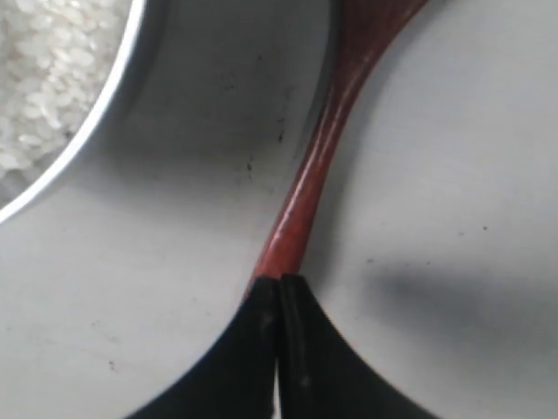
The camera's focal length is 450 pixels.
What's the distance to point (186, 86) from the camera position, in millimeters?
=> 139 mm
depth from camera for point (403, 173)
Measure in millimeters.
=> 143 mm
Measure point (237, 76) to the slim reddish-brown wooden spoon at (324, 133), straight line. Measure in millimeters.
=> 32 mm
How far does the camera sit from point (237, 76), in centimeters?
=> 13.7 cm
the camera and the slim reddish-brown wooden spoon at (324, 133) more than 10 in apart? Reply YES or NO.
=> NO
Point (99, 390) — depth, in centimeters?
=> 17.6 cm
